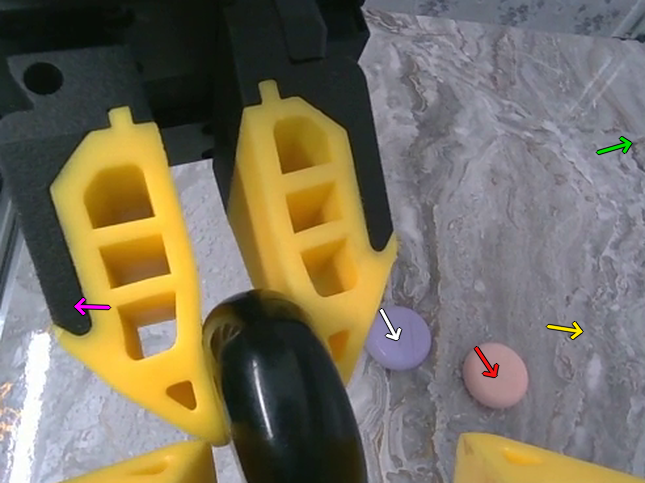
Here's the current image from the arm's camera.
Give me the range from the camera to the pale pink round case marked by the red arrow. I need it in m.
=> ~0.37 metres.
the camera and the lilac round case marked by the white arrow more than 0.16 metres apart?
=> Yep.
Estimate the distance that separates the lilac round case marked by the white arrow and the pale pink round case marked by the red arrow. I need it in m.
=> ~0.08 metres.
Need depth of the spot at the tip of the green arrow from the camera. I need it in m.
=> ~0.56 metres.
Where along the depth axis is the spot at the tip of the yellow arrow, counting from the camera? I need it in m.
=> ~0.43 metres.
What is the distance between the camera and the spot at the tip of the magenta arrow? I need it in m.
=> ~0.09 metres.
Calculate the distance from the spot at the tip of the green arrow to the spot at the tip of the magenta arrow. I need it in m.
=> ~0.62 metres.
